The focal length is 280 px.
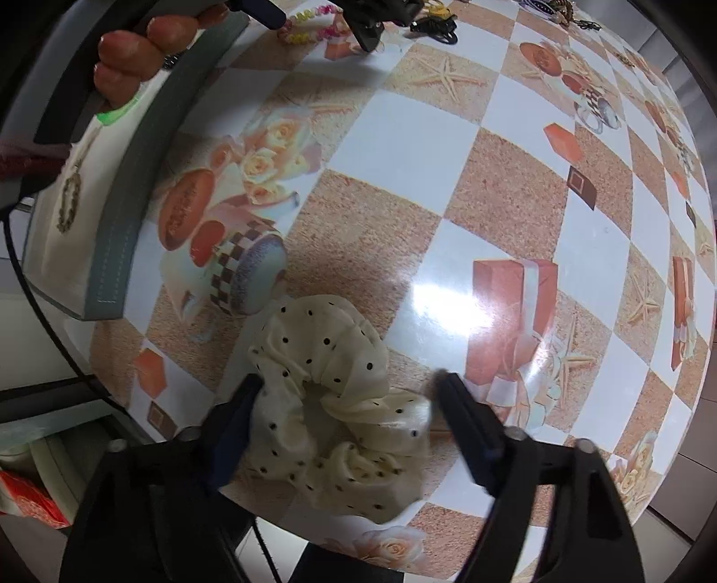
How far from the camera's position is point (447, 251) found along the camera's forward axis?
4.72 inches

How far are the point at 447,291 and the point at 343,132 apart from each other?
9.8cm

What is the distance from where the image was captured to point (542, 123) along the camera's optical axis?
114 millimetres

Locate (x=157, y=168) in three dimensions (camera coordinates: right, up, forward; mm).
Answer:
(-133, 94, 137)

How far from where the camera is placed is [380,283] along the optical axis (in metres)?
0.123

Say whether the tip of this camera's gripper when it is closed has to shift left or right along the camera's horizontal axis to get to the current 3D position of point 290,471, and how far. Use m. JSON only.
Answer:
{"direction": "left", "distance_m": 0.026}

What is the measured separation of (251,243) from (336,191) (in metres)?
0.050

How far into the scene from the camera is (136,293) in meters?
0.138

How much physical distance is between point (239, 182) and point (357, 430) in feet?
0.447

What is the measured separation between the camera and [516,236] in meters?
0.116

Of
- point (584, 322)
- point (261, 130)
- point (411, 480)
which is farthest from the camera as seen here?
point (261, 130)

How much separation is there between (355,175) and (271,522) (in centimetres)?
20.0

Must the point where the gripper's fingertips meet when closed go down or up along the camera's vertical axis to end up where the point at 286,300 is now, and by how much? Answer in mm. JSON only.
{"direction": "up", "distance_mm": 39}

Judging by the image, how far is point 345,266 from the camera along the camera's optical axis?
0.125 metres

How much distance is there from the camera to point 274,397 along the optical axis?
9.9 cm

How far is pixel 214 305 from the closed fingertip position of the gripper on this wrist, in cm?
8.1

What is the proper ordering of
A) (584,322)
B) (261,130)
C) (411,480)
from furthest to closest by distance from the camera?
(261,130), (584,322), (411,480)

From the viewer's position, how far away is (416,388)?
120 mm

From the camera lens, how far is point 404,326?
121mm

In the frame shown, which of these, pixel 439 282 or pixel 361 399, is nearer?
pixel 361 399

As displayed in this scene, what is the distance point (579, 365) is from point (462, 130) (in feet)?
0.472

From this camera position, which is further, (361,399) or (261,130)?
(261,130)

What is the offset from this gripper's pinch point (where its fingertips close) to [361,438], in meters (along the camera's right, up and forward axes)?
(0.003, -0.015, -0.031)

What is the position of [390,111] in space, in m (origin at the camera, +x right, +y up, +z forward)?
(0.021, 0.107, 0.124)

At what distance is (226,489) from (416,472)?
4.51 inches

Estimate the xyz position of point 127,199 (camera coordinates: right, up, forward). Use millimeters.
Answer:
(-139, 66, 119)
